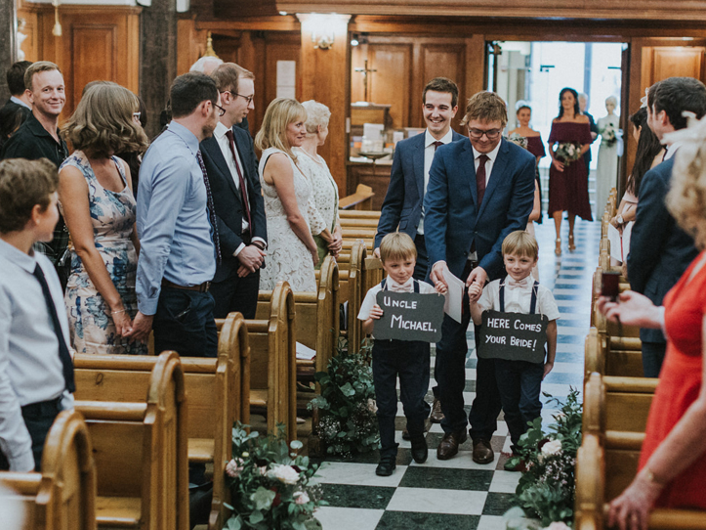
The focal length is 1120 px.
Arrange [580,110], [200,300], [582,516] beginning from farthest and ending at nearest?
[580,110]
[200,300]
[582,516]

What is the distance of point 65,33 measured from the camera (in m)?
14.0

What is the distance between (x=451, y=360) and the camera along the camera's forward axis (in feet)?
17.6

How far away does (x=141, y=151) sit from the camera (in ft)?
14.0

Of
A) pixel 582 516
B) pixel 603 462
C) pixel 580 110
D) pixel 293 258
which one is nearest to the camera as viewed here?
pixel 582 516

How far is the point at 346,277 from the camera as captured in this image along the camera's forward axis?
21.1ft

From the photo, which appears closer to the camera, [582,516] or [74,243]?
[582,516]

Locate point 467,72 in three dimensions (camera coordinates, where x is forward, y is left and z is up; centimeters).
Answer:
(1452, -148, 248)

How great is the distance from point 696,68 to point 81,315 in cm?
1192

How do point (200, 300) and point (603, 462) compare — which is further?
point (200, 300)

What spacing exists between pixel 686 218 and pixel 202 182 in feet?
8.25

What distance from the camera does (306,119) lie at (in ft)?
19.5

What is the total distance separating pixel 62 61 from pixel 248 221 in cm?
965

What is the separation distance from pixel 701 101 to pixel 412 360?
6.44 feet

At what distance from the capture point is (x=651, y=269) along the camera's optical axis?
3659mm

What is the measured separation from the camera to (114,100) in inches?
162

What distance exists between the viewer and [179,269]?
437 centimetres

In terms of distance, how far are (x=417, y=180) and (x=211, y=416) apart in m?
1.93

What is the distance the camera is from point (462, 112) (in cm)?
1432

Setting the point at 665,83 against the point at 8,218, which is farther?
the point at 665,83

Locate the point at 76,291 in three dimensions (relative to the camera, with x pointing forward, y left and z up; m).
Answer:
(4.24, 1.04, -0.10)

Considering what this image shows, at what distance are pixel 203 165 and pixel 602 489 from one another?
3123 millimetres

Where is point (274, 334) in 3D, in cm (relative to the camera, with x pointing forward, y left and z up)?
(472, 33, -29)
